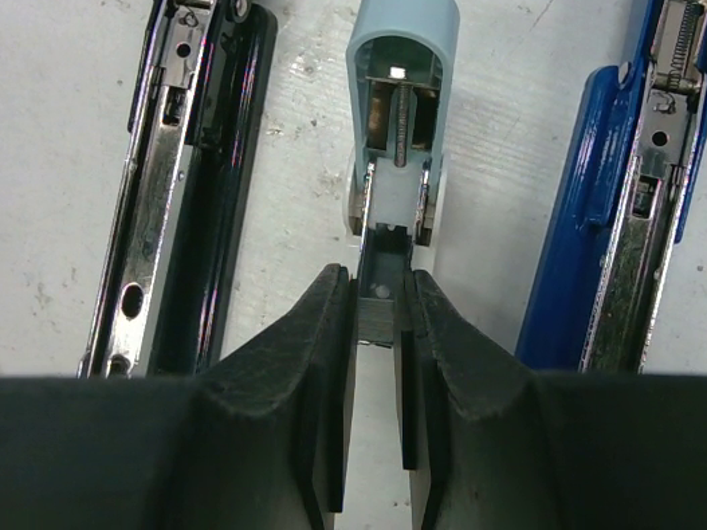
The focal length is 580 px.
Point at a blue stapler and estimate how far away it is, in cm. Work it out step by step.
Location: (649, 97)
Endpoints: (581, 108), (704, 141)
Apparent span = √((704 - 581)² + (141 - 108)²) = 127 px
Physical span ≈ 3.6 cm
Distance from the camera = focal length · physical span / apparent span = 580 · 3.6 / 127 = 16.4 cm
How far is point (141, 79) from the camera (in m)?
0.160
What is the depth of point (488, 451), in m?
0.046
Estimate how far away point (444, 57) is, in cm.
11.3
